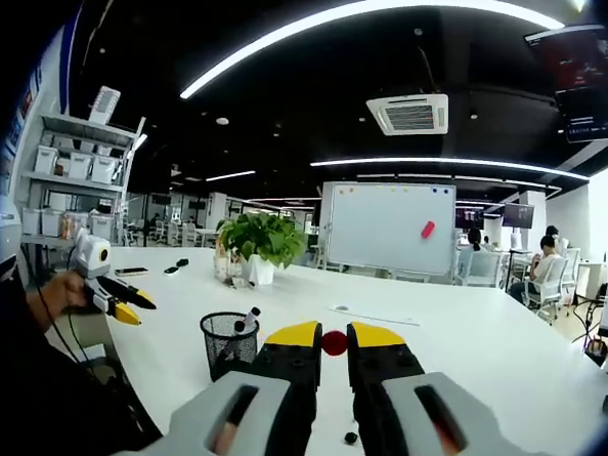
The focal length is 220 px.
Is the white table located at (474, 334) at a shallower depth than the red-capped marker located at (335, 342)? no
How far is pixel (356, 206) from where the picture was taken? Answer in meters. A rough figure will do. 1.5 meters
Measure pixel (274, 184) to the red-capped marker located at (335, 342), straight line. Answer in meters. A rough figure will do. 5.3 meters
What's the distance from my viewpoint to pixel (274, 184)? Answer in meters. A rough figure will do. 5.3 meters
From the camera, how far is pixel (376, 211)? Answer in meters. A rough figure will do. 1.4 meters
